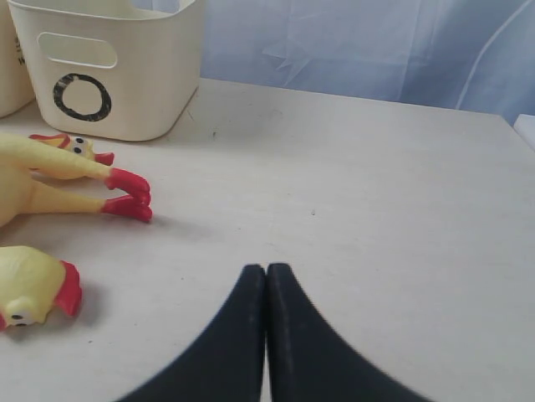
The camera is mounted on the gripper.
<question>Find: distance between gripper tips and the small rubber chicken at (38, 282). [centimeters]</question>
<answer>It's 22.1cm.</answer>
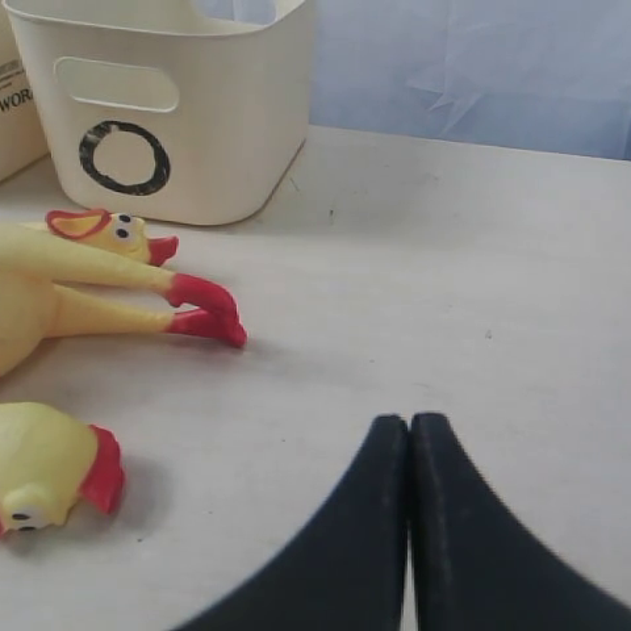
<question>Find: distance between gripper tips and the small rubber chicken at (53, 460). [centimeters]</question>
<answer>It's 21.7cm.</answer>
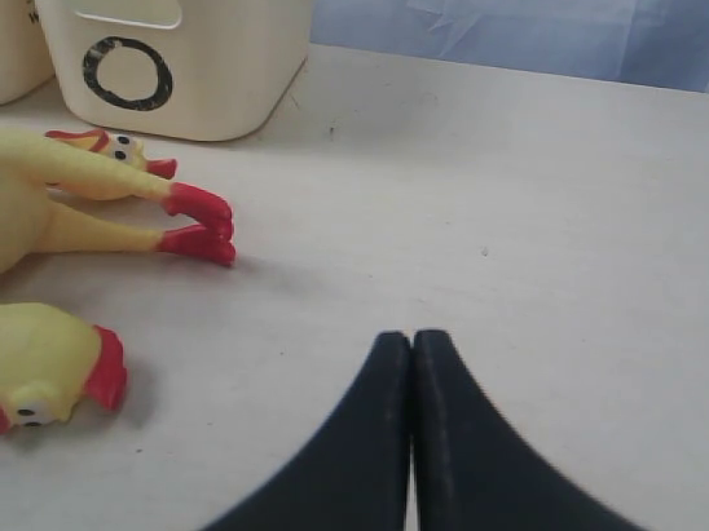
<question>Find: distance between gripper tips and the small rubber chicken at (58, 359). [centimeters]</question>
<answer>It's 22.1cm.</answer>
